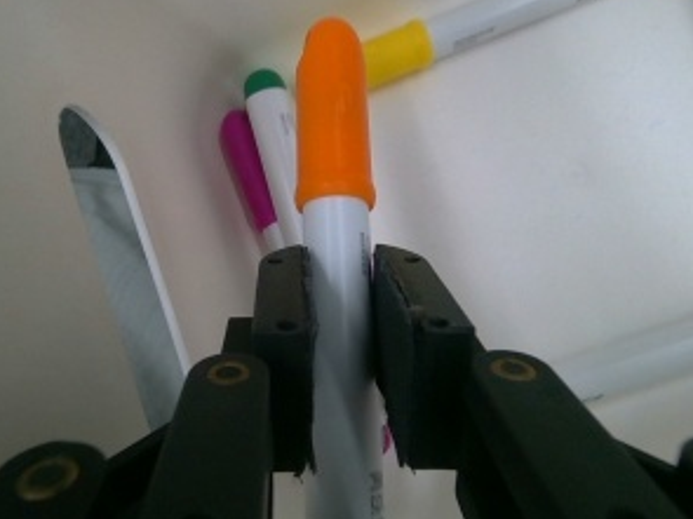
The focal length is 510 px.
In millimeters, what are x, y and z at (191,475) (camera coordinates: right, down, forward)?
(-16, 22, 52)

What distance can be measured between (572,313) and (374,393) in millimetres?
126

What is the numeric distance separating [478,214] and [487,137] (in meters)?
0.03

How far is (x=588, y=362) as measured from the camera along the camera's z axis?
0.19 metres

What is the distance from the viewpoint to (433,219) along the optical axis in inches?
7.78

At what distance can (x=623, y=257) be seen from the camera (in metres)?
0.19

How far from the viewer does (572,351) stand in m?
0.19

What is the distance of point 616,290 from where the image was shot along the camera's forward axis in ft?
0.63

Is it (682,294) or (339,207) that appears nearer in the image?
(339,207)

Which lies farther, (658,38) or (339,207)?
(658,38)

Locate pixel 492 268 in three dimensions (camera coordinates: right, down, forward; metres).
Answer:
(0.053, 0.003, 0.194)

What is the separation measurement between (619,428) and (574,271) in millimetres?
56

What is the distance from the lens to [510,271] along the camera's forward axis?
0.633 feet

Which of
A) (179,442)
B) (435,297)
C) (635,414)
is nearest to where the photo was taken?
(179,442)

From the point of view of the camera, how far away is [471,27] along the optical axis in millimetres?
199

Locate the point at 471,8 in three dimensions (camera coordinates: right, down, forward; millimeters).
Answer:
(47, -96, 199)

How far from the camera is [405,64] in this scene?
7.81 inches

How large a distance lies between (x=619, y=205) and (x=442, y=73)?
0.267 feet

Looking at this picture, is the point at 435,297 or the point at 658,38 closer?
the point at 435,297

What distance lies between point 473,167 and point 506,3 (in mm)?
65

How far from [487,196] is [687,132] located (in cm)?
7.3

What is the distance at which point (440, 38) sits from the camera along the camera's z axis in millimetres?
199

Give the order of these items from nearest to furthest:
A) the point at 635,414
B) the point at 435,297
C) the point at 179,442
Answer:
1. the point at 179,442
2. the point at 435,297
3. the point at 635,414
